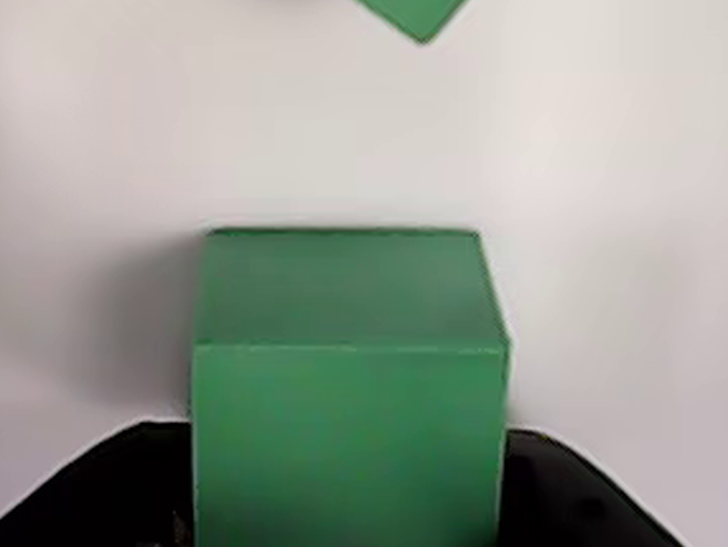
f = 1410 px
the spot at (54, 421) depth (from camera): 111 mm
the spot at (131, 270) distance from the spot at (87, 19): 20 mm
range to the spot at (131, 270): 106 mm
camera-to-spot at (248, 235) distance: 103 mm
